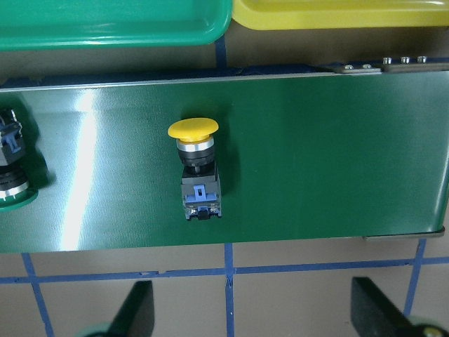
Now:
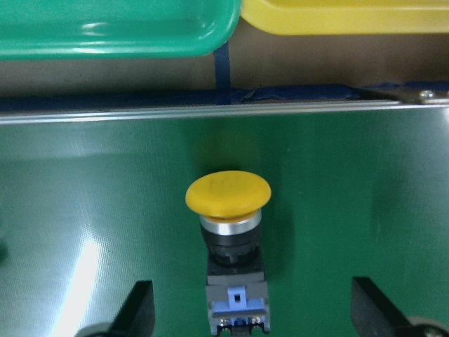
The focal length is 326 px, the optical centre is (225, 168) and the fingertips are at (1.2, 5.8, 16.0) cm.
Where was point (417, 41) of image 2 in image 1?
[355, 33]
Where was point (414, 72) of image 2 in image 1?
[354, 55]
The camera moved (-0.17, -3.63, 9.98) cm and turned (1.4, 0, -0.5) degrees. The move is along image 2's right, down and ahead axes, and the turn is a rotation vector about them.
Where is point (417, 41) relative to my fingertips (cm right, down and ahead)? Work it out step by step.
Match in image 1: (355, 33)
Lens distortion: small
With the camera's turn undone = (355, 33) rotated by (-1.4, 0, 0.5) degrees = (355, 43)
Disparity in x = 355 - 417 = -62 px
Pixels from centre = 355 - 225 = 130 px
Depth = (focal length · move right - pixels from centre · move ahead) / disparity = (326 · (-0.17) - 130 · 9.98) / (-62) = (-55.42 - 1297.4) / (-62) = -1352.82 / (-62) = 21.8 cm
Right of the camera = (x - centre x) · depth / focal length = (417 - 225) · 21.8 / 326 = 12.8 cm
Down from the camera = (y - centre y) · depth / focal length = (41 - 168) · 21.8 / 326 = -8.5 cm
From the fingertips = (right, down, depth) - fingertips = (12.8, -8.5, 21.8) - (1.2, 5.8, 16.0) = (11.6, -14.3, 5.8) cm
Between the fingers? no
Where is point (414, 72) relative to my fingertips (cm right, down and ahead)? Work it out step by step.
Match in image 1: (354, 55)
Lens distortion: small
With the camera's turn undone = (354, 55) rotated by (-1.4, 0, 0.5) degrees = (354, 65)
Disparity in x = 354 - 414 = -60 px
Pixels from centre = 354 - 225 = 129 px
Depth = (focal length · move right - pixels from centre · move ahead) / disparity = (326 · (-0.17) - 129 · 9.98) / (-60) = (-55.42 - 1287.42) / (-60) = -1342.84 / (-60) = 22.4 cm
Right of the camera = (x - centre x) · depth / focal length = (414 - 225) · 22.4 / 326 = 13.0 cm
Down from the camera = (y - centre y) · depth / focal length = (72 - 168) · 22.4 / 326 = -6.6 cm
From the fingertips = (right, down, depth) - fingertips = (13.0, -6.6, 22.4) - (1.2, 5.8, 16.0) = (11.8, -12.4, 6.4) cm
Between the fingers? no
